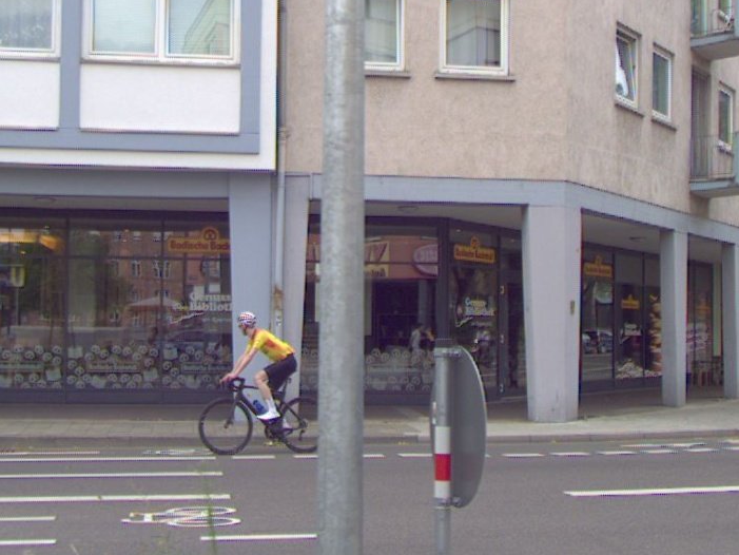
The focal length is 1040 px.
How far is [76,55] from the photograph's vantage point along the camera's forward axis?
15.3 metres

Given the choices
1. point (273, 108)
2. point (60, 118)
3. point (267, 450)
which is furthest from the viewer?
point (273, 108)

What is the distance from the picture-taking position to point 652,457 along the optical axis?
12182 millimetres

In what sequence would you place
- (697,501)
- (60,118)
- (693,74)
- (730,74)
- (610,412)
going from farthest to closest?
1. (730,74)
2. (693,74)
3. (610,412)
4. (60,118)
5. (697,501)

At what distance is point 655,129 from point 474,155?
538 centimetres

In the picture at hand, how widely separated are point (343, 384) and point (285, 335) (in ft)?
30.8

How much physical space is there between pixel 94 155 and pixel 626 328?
53.1 feet

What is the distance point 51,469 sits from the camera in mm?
10132

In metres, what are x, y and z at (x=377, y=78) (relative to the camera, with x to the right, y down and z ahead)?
(0.11, -3.02, 16.55)

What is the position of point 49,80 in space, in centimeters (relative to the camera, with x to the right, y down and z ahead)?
(-481, -283, 1525)

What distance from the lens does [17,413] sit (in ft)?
49.8

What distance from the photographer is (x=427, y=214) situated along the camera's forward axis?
19.7 m

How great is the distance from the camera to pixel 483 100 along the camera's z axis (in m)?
16.8

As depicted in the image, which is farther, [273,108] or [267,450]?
[273,108]

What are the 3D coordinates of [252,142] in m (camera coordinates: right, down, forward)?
(-1.80, -1.95, 15.70)

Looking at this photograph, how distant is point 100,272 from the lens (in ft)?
81.5

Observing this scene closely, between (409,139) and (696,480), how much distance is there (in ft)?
26.5

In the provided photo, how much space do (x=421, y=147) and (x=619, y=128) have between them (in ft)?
14.6

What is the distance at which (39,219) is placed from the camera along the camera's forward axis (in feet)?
68.7

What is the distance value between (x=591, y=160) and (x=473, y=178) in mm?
2475

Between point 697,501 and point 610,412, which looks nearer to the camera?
point 697,501

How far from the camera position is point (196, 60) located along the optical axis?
15.6 metres

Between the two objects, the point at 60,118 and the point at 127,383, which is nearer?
the point at 60,118
